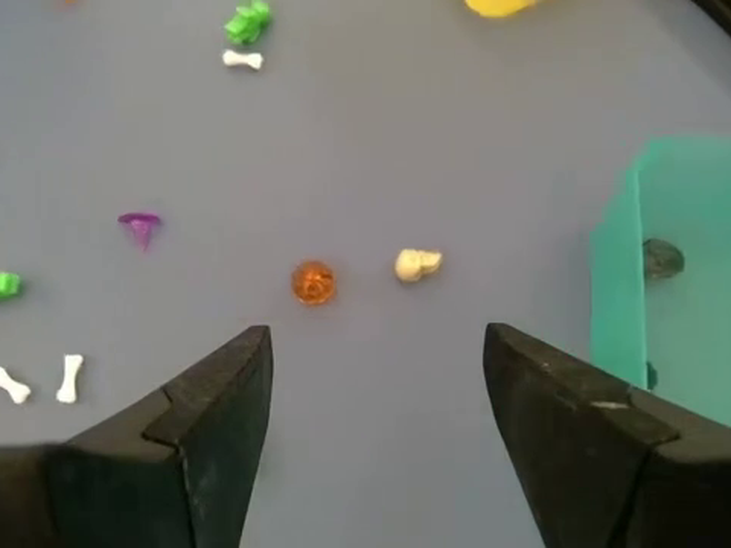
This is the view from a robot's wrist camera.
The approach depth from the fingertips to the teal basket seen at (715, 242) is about 143 millimeters.
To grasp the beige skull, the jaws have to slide right.
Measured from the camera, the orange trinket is 259 millimeters away.
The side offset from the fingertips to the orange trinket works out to 20 millimeters left.
